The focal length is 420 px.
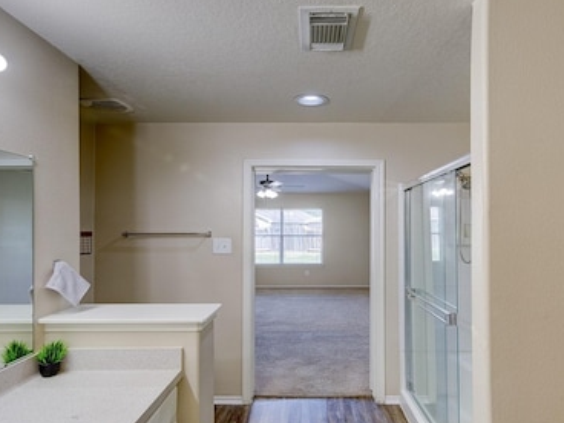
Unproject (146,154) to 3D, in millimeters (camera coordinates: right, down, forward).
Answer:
(-980, -404, 3295)

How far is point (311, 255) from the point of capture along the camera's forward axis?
9910 millimetres

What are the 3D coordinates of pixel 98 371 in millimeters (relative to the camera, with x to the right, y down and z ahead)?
(-734, 656, 1730)

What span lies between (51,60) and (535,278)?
214 cm

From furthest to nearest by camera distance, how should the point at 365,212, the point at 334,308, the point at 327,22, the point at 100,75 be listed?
the point at 365,212
the point at 334,308
the point at 100,75
the point at 327,22

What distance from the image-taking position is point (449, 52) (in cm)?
195

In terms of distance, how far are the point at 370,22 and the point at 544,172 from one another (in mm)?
883

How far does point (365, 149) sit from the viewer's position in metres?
3.19

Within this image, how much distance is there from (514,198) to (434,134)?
76.0 inches

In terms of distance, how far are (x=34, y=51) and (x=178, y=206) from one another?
150 cm

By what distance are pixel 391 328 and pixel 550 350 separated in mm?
1840

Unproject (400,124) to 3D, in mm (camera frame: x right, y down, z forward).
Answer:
(902, -635, 3169)

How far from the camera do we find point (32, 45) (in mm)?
1901

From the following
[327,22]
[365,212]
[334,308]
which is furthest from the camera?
[365,212]

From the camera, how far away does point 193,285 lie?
3.20 meters

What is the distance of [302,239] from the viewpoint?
9.96m

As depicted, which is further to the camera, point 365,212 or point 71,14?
point 365,212

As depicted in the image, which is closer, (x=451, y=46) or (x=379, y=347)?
(x=451, y=46)

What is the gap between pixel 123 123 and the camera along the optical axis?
3.28 metres

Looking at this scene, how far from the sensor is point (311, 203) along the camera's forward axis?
988cm

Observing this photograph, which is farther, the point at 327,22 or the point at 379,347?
the point at 379,347

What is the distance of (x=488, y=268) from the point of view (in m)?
1.32

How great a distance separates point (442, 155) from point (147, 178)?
2.20m
